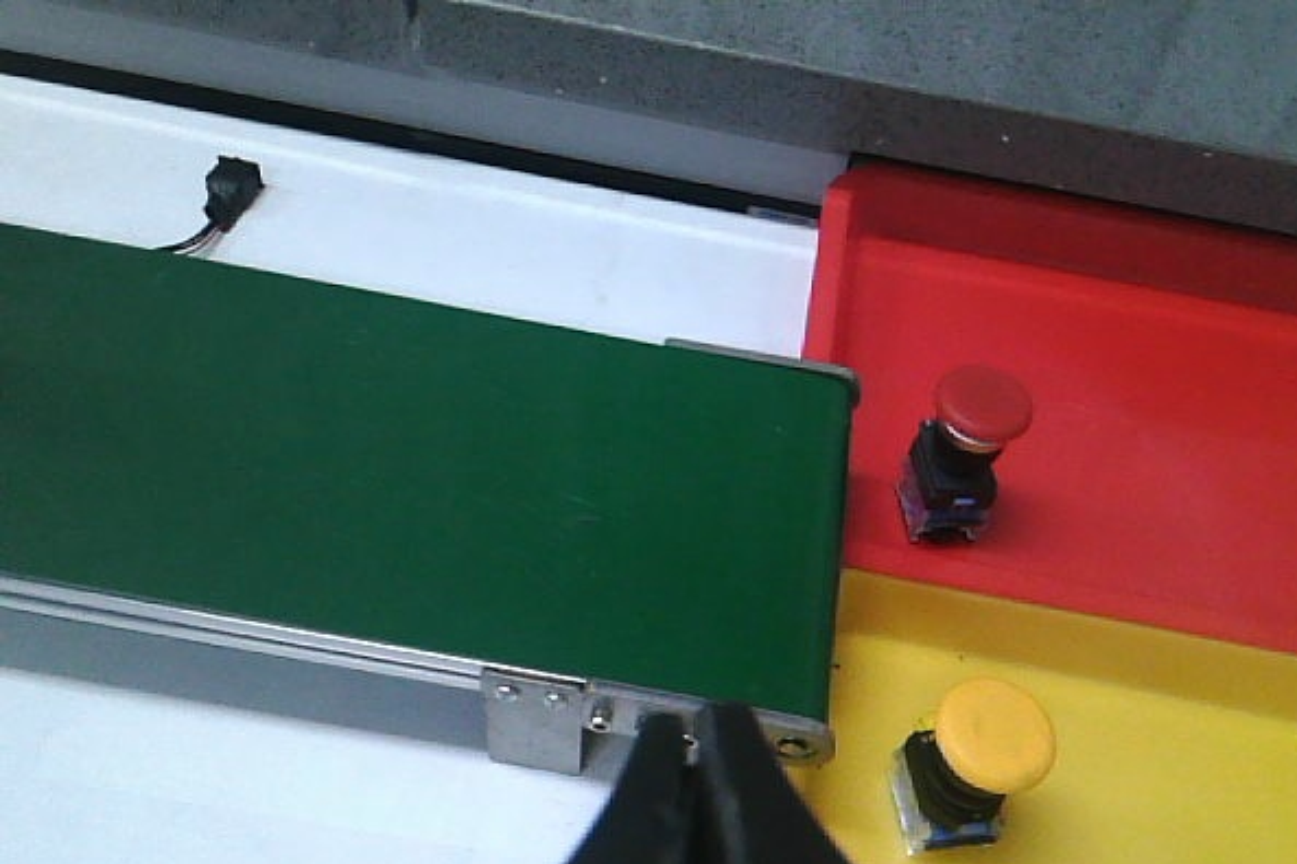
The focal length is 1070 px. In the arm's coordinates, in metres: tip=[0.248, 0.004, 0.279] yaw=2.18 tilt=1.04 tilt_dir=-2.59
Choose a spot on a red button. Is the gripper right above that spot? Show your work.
Red button: at (978, 399)
Going straight down, the gripper lands: below the picture
Gap right in the picture ≈ 0.122 m
Gap up in the picture ≈ 0.239 m
Picture right, in the arm's axes = (cos(yaw), sin(yaw)) = (cos(2.18), sin(2.18)) = (-0.572, 0.820)
Picture up, in the arm's axes = (-sin(yaw), cos(yaw)) = (-0.820, -0.572)
Move = gap right × picture right + gap up × picture up = 0.122 × (-0.572, 0.820) + 0.239 × (-0.820, -0.572) = (-0.266, -0.037) m
Goal = tip + move = (0.248, 0.004) + (-0.266, -0.037) = (-0.018, -0.033) m
Length of the move = √((-0.266)² + (-0.037)²) = 0.269 m
Lined up (within 0.02 m)? 0.269 ≥ 0.02, so no
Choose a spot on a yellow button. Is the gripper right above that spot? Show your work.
Yellow button: at (994, 733)
Going straight down, the gripper lands: below the picture
Gap right in the picture ≈ 0.106 m
Gap up in the picture ≈ 0.105 m
Picture right, in the arm's axes = (cos(yaw), sin(yaw)) = (cos(2.18), sin(2.18)) = (-0.572, 0.820)
Picture up, in the arm's axes = (-sin(yaw), cos(yaw)) = (-0.820, -0.572)
Move = gap right × picture right + gap up × picture up = 0.106 × (-0.572, 0.820) + 0.105 × (-0.820, -0.572) = (-0.147, 0.027) m
Goal = tip + move = (0.248, 0.004) + (-0.147, 0.027) = (0.101, 0.031) m
Length of the move = √((-0.147)² + 0.027²) = 0.149 m
Lined up (within 0.02 m)? 0.149 ≥ 0.02, so no
